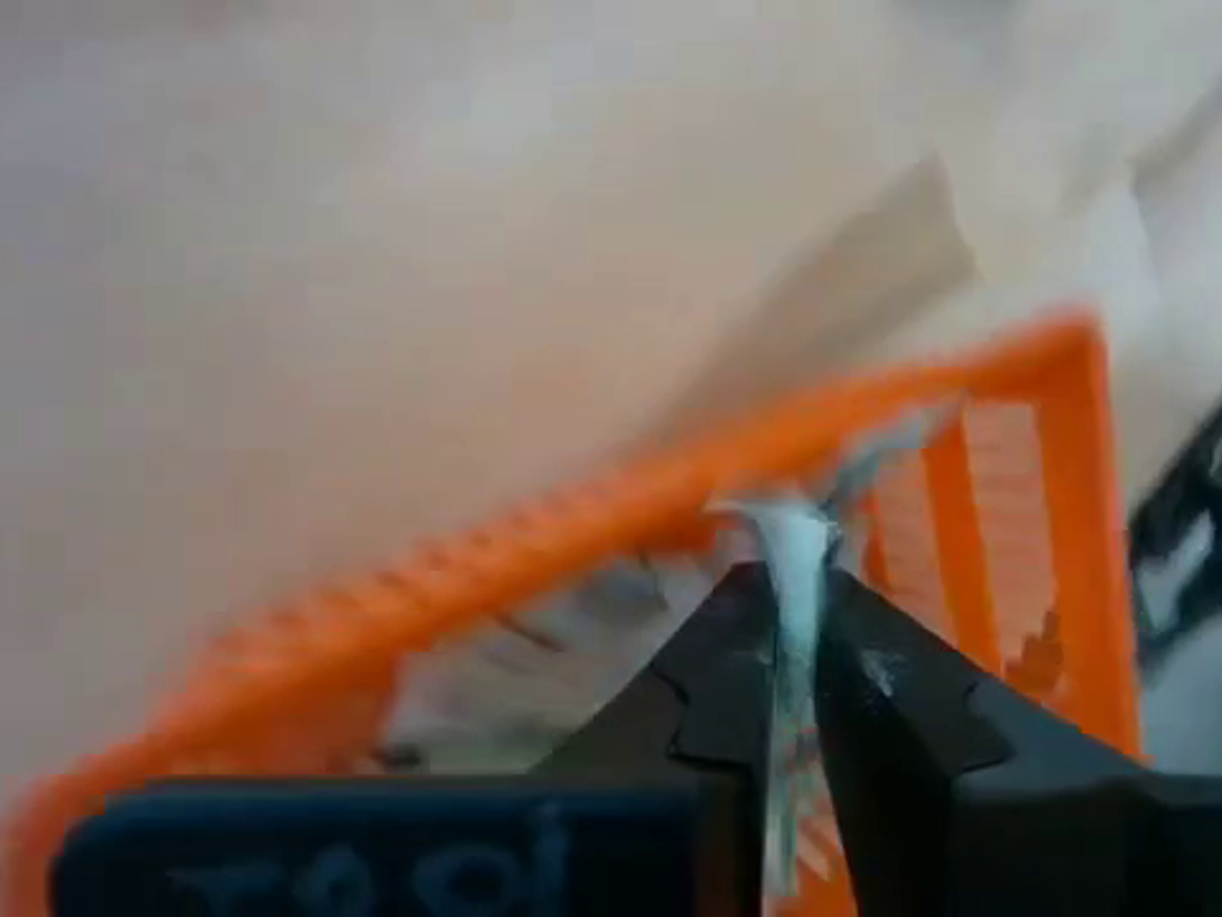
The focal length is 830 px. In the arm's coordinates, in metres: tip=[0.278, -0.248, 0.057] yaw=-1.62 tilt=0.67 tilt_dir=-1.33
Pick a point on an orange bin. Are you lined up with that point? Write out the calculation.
Orange bin: at (996, 518)
Where the gripper would land if lowered straight down: (591, 528)
Offset right in the picture ≈ 0.065 m
Offset up in the picture ≈ 0.000 m
Picture right, in the arm's axes = (cos(yaw), sin(yaw)) = (cos(-1.62), sin(-1.62)) = (-0.049, -0.999)
Picture up, in the arm's axes = (-sin(yaw), cos(yaw)) = (0.999, -0.049)
Move = offset right × picture right + offset up × picture up = 0.065 × (-0.049, -0.999) + 0.000 × (0.999, -0.049) = (-0.003, -0.065) m
Target = tip + move = (0.278, -0.248) + (-0.003, -0.065) = (0.275, -0.313) m
Distance to move = √((-0.003)² + (-0.065)²) = 0.065 m
Lined up (within 0.02 m)? 0.065 ≥ 0.02, so no
